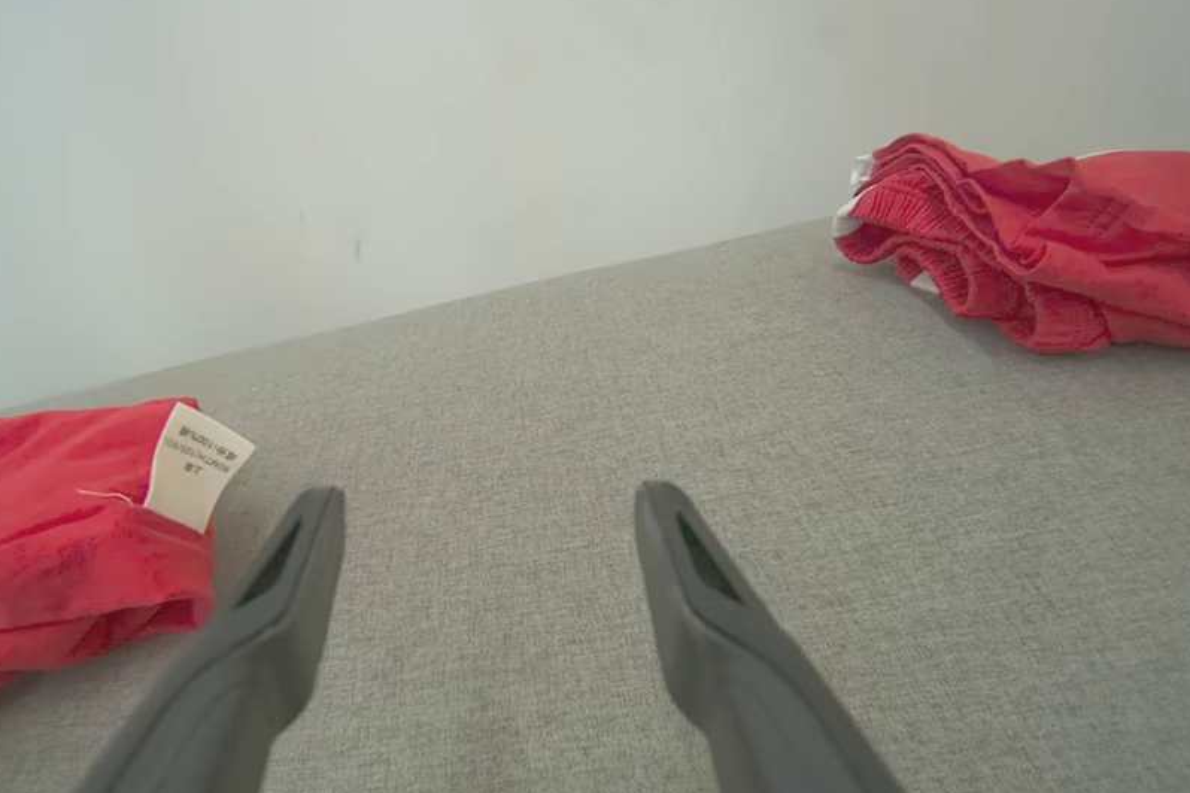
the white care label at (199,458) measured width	22 mm
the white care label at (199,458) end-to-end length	32 mm
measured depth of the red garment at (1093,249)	229 mm
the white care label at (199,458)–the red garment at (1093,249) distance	287 mm
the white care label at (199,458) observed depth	211 mm
